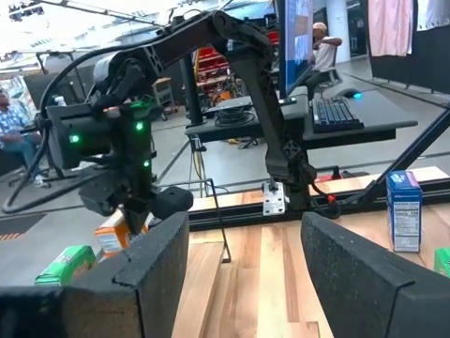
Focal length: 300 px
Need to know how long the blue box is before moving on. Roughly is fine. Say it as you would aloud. five inches
